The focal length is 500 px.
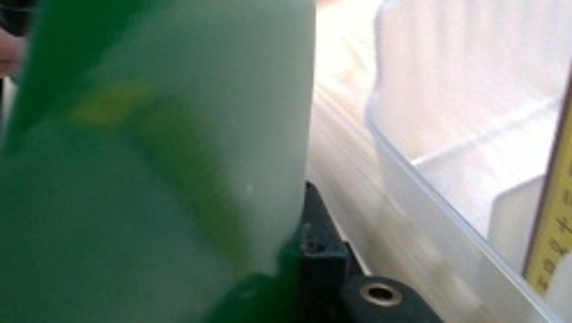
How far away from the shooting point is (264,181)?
72mm

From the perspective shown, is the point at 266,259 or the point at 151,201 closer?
the point at 151,201

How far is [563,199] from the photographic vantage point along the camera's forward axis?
0.16 metres

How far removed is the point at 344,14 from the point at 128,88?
1.213 feet

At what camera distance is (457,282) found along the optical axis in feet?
0.73

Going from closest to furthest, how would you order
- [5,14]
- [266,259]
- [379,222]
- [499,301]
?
[266,259] → [5,14] → [499,301] → [379,222]

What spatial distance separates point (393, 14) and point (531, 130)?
0.354 feet

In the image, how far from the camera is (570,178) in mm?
156

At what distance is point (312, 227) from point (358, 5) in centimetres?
33.9

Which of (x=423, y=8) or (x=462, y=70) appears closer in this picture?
(x=423, y=8)

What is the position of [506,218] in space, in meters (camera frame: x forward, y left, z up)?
(0.178, -0.072, -0.019)

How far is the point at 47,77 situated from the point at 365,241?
0.22m

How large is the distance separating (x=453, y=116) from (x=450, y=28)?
48 mm

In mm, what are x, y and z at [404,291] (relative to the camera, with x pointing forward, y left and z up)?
(80, -18, -20)

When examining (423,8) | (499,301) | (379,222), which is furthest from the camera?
(379,222)

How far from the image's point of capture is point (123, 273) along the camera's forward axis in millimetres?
45

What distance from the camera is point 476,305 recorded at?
21.3 cm

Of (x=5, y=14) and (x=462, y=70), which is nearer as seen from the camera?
(x=5, y=14)

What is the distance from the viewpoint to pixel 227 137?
62 mm

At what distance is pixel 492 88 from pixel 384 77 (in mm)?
65

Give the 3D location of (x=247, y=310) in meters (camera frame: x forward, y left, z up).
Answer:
(0.067, 0.005, -0.020)

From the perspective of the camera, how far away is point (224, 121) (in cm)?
6.2

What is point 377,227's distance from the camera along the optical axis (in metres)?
0.25
